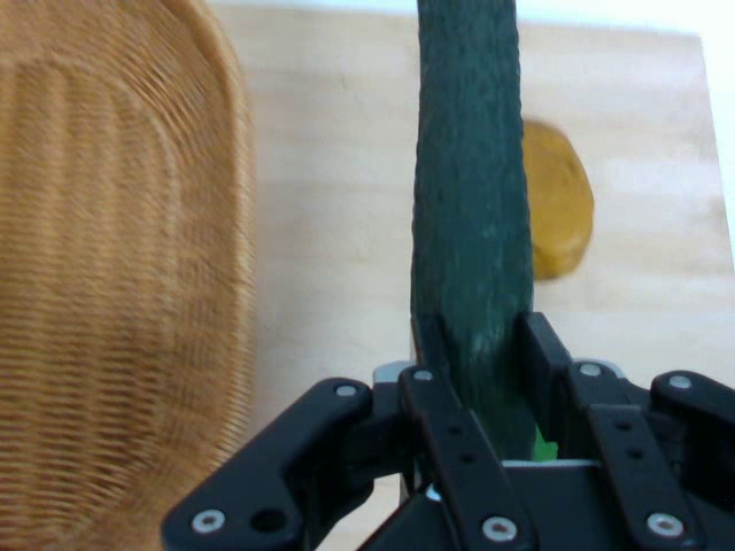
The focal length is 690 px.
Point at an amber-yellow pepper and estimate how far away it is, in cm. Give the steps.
Pixel: (559, 201)
Edges: (554, 126), (567, 274)
Apparent size = √((567 − 554)² + (274 − 126)²) = 149 px
Real size ≈ 7.7 cm
Distance from the camera = focal length × real size ÷ apparent size = 690 × 7.7 ÷ 149 = 35.7 cm
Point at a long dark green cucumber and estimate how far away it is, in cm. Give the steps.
Pixel: (474, 206)
Edges: (413, 229), (530, 228)
Apparent size = √((530 − 413)² + (229 − 228)²) = 117 px
Real size ≈ 3.3 cm
Distance from the camera = focal length × real size ÷ apparent size = 690 × 3.3 ÷ 117 = 19.5 cm
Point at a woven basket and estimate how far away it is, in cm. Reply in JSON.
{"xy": [103, 286], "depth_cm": 37.0}
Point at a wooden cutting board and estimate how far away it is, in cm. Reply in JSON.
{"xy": [333, 171], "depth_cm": 39.9}
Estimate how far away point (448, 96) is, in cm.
20.4
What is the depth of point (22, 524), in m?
0.33
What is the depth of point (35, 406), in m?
0.35
